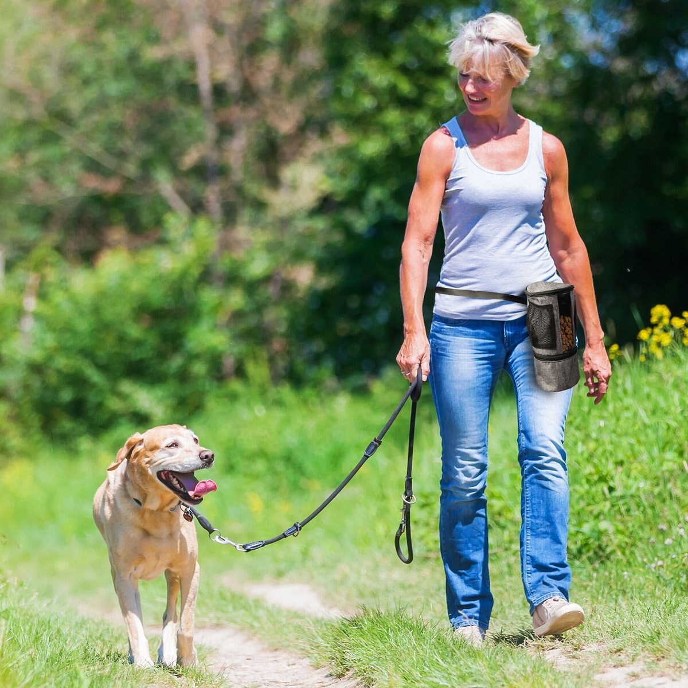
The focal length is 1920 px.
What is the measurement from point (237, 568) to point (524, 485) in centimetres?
807

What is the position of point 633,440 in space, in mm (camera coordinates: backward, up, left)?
(-10859, -545, -1633)

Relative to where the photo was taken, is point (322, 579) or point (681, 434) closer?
point (681, 434)

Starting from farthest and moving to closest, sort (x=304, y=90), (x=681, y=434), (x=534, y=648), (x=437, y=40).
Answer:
(x=304, y=90), (x=437, y=40), (x=681, y=434), (x=534, y=648)

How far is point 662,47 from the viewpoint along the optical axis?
2223 cm

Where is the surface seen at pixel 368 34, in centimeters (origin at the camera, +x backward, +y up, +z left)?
(-2566, 412, -32)

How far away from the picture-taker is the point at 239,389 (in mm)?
26828

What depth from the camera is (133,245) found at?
35937mm

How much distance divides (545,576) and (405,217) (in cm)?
1852

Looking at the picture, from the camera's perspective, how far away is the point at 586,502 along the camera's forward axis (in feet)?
34.7

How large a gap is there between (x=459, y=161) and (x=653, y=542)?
3021 mm

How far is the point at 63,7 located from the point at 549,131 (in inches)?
507

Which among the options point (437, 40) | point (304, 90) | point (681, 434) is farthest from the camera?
point (304, 90)

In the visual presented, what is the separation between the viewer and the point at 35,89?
32.7 m

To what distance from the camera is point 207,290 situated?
27.9 m

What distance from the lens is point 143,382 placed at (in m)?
27.0

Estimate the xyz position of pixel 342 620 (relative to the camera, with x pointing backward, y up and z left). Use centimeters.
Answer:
(-833, -120, 1)

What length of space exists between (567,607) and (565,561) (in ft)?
1.47

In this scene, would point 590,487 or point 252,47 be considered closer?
point 590,487

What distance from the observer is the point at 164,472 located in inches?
308

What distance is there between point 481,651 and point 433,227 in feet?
5.87

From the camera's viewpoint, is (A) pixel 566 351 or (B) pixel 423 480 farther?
(B) pixel 423 480

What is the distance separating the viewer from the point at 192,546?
27.0 ft
